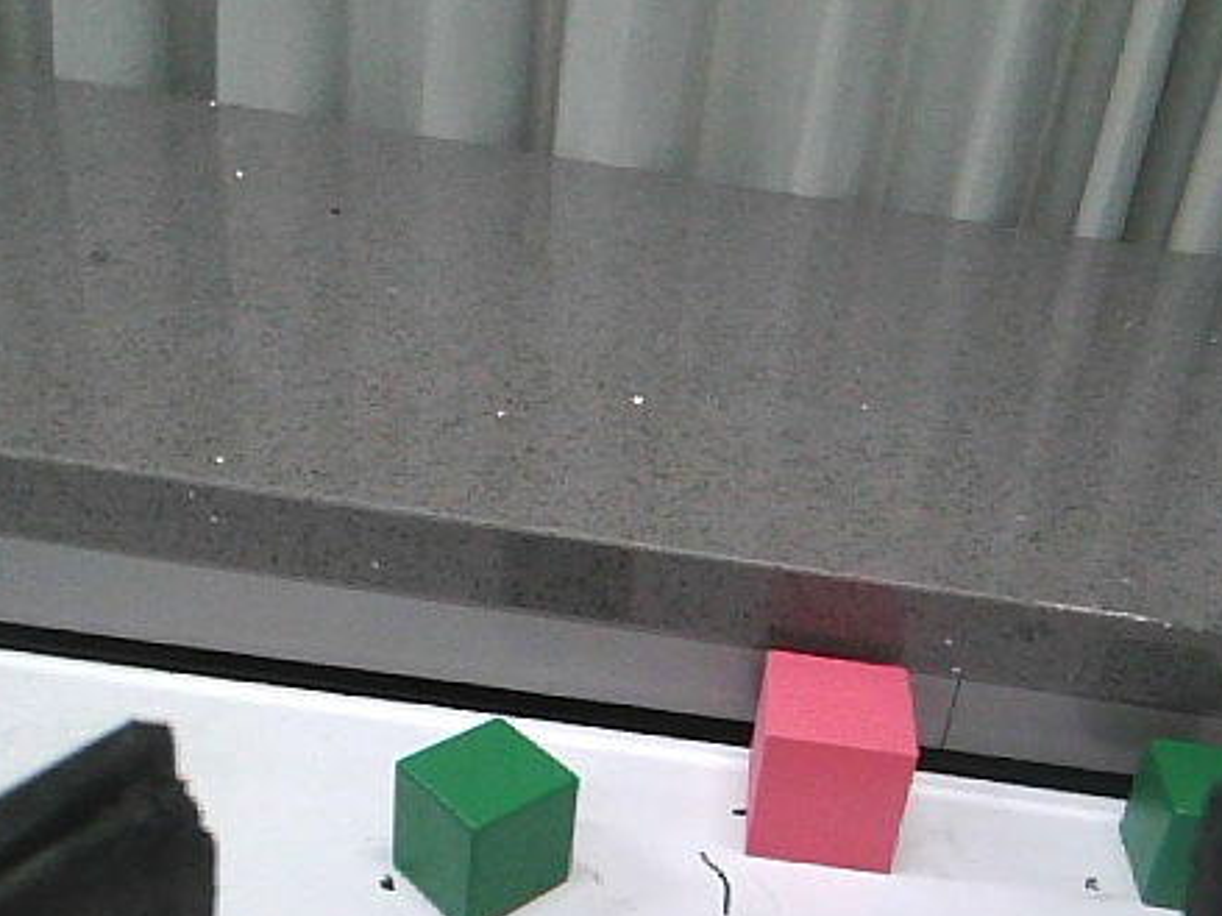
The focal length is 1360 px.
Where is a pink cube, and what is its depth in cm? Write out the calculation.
Position in the image: (833, 747)
Edge pixels: (820, 861), (847, 662)
Span in pixels = √((847 - 820)² + (861 - 662)²) = 201 px
True span ≈ 8.0 cm
Distance = focal length × true span / span in pixels = 1360 × 8.0 / 201 = 54.1 cm
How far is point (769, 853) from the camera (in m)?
0.545
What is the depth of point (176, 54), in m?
1.147
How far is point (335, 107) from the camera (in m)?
1.144
